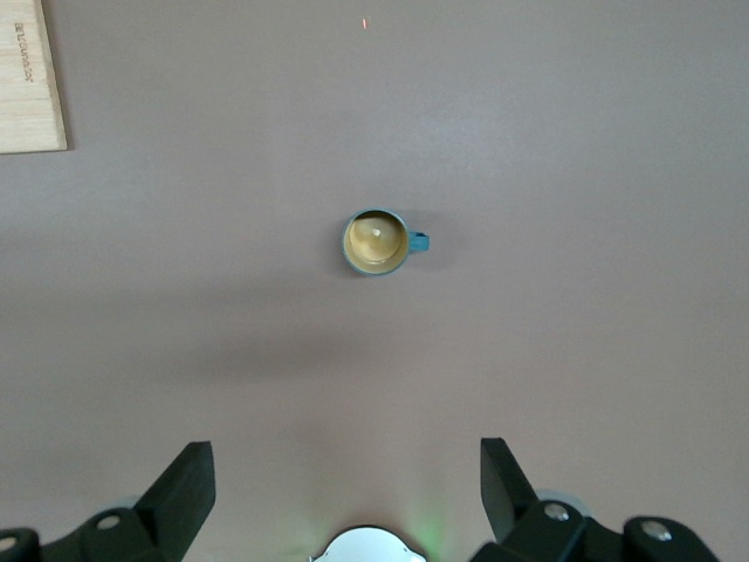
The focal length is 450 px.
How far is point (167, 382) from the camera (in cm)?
68.6
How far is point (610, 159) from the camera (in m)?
0.611
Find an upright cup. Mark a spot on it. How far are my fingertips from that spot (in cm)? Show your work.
Where the fingertips would meet: at (347, 447), depth ~ 16.4 cm
Upright cup: at (377, 242), depth ~ 63.7 cm
Forward = object depth - fingertip depth = 63.7 - 16.4 = 47.3 cm
Right of the fingertips ~ 1.1 cm
Down from the fingertips ~ -11.6 cm
Total distance = sqrt(forward**2 + right**2 + down**2) = sqrt(47.3**2 + 1.1**2 + (-11.6)**2) = 48.7 cm
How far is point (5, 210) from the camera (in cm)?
64.1
